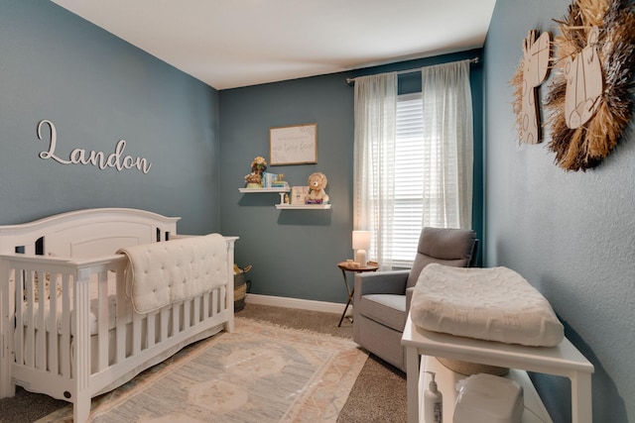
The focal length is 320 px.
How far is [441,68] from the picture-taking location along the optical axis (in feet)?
9.58

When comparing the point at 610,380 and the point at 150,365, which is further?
the point at 150,365

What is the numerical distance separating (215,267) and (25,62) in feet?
5.95

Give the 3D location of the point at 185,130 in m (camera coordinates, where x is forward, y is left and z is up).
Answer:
(3.37, 1.39, 0.86)

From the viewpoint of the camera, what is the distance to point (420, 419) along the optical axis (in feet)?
3.63

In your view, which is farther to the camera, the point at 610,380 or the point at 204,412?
the point at 204,412

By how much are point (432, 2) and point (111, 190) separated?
2.81m

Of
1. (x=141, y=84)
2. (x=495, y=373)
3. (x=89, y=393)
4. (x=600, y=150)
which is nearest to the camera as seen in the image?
(x=600, y=150)

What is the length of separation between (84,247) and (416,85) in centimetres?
309

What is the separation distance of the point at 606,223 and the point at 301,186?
2.87 meters

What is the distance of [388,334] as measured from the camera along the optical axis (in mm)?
2168

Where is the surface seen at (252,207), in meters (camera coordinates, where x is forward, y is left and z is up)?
(3.75, 0.76, 0.05)

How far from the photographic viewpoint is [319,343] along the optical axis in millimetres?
2625

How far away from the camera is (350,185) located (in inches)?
131

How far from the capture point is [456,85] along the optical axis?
9.40 feet

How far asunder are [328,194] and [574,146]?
8.45 feet

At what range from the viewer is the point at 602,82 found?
75 cm

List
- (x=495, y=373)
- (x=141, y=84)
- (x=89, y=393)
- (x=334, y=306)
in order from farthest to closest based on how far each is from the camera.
(x=334, y=306)
(x=141, y=84)
(x=89, y=393)
(x=495, y=373)

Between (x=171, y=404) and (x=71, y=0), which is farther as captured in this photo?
(x=71, y=0)

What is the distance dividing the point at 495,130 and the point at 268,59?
82.8 inches

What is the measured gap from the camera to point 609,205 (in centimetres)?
78

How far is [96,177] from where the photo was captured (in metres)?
2.49

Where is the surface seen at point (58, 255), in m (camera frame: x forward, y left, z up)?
(2.12, 1.71, -0.29)
